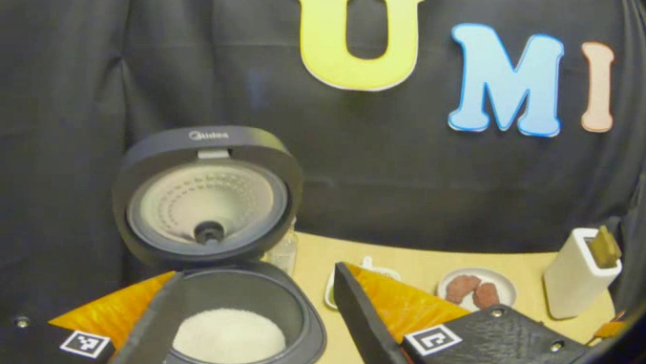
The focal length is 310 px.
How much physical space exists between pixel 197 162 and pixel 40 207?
0.685 m

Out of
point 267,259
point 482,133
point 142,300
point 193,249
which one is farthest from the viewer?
point 482,133

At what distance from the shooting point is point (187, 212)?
381 mm

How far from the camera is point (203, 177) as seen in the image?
338 mm

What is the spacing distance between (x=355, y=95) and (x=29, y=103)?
0.844m

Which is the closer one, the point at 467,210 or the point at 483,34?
the point at 483,34

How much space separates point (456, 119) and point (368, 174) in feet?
0.929

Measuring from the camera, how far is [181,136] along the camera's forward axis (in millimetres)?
285

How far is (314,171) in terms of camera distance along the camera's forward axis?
2.650ft

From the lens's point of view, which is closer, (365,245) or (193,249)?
(193,249)

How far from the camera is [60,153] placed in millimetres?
596

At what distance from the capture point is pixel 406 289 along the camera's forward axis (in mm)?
130

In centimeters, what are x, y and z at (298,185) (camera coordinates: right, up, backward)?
(-3.2, -0.6, -39.3)

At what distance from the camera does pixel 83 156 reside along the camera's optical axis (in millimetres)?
667

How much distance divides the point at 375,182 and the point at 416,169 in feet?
0.385

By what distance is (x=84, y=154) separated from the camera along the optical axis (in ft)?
2.193

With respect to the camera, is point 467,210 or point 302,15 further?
point 467,210

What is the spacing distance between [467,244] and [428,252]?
0.552 feet

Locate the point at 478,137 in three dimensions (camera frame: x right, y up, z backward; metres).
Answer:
(0.426, 0.114, -0.742)

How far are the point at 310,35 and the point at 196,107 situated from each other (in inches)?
15.16

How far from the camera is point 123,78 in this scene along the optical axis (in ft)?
2.354

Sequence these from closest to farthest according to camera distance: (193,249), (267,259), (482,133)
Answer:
(193,249), (267,259), (482,133)

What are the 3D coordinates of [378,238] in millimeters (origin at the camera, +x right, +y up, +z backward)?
(167, -191, -882)
